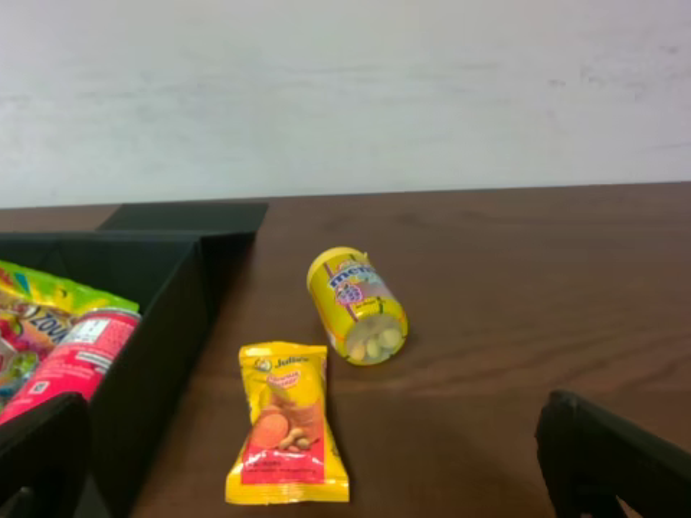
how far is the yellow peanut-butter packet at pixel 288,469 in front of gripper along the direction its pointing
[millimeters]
About 108 mm, forward only.
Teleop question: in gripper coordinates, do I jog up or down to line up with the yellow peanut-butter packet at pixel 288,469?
To aim directly at the yellow peanut-butter packet at pixel 288,469, the end effector must shift, in its own frame, down.
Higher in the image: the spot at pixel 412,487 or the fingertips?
The fingertips are higher in the image.
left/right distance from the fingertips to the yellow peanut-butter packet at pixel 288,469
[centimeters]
For the yellow peanut-butter packet at pixel 288,469: 1.1 cm left.
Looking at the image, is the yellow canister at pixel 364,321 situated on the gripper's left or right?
From what I can see, right.
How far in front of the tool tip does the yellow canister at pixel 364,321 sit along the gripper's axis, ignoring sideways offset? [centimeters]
Close to 19.5 cm.
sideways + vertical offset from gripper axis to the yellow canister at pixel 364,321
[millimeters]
To line the gripper up with the yellow canister at pixel 364,321 in its own frame, it should move 37 mm right and 98 mm down.
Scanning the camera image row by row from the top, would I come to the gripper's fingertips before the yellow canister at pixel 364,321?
No.
